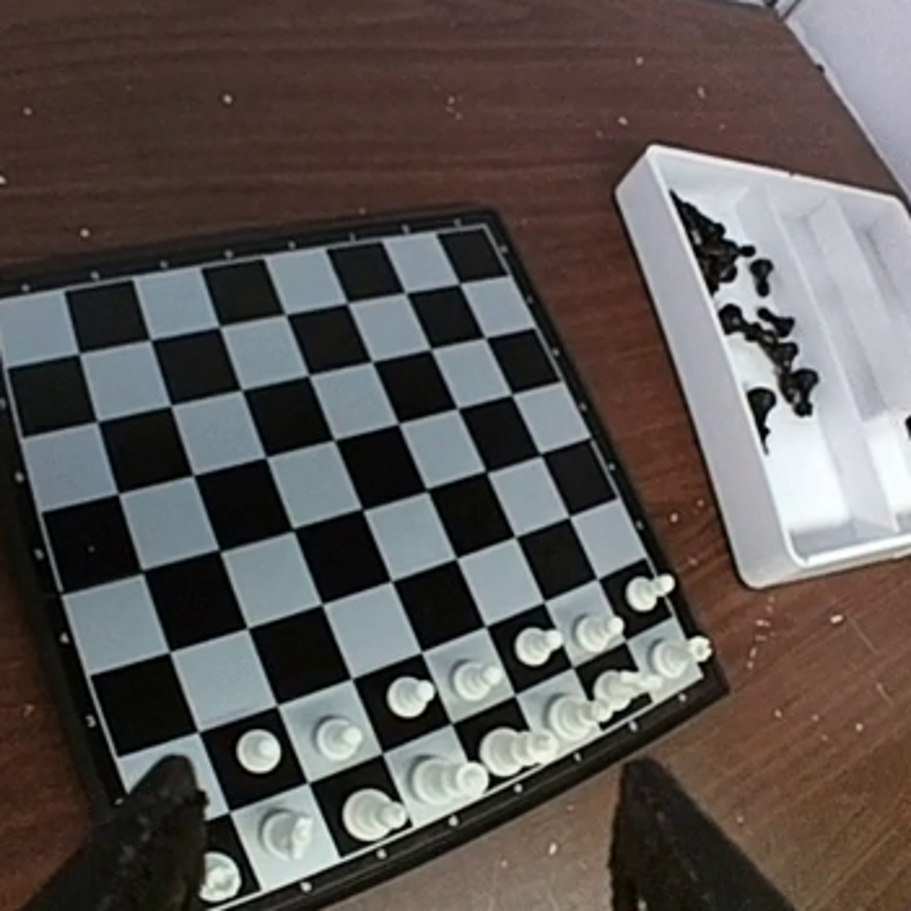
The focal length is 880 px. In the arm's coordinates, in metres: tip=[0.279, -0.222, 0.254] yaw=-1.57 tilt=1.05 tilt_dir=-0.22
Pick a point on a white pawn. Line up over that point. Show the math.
White pawn: pixel (375, 816)
Spot straight below the gripper: (182, 831)
Offset right in the picture ≈ 0.068 m
Offset up in the picture ≈ 0.010 m
Picture right, in the arm's axes = (cos(yaw), sin(yaw)) = (cos(-1.57), sin(-1.57)) = (0.001, -1.000)
Picture up, in the arm's axes = (-sin(yaw), cos(yaw)) = (1.000, 0.001)
Move = offset right * picture right + offset up * picture up = 0.068 * (0.001, -1.000) + 0.010 * (1.000, 0.001) = (0.010, -0.068) m
New position = tip + move = (0.279, -0.222) + (0.010, -0.068) = (0.289, -0.290) m
Length of the move = sqrt(0.010^2 + (-0.068)^2) = 0.069 m
Already lined up (within 0.02 m)? 0.069 >= 0.02, so no
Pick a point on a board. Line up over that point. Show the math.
Board: pixel (307, 465)
Spot straight below the gripper: (182, 831)
Offset right in the picture ≈ 0.036 m
Offset up in the picture ≈ 0.150 m
Picture right, in the arm's axes = (cos(yaw), sin(yaw)) = (cos(-1.57), sin(-1.57)) = (0.001, -1.000)
Picture up, in the arm's axes = (-sin(yaw), cos(yaw)) = (1.000, 0.001)
Move = offset right * picture right + offset up * picture up = 0.036 * (0.001, -1.000) + 0.150 * (1.000, 0.001) = (0.150, -0.036) m
New position = tip + move = (0.279, -0.222) + (0.150, -0.036) = (0.429, -0.258) m
Length of the move = sqrt(0.150^2 + (-0.036)^2) = 0.154 m
Already lined up (within 0.02 m)? 0.154 >= 0.02, so no
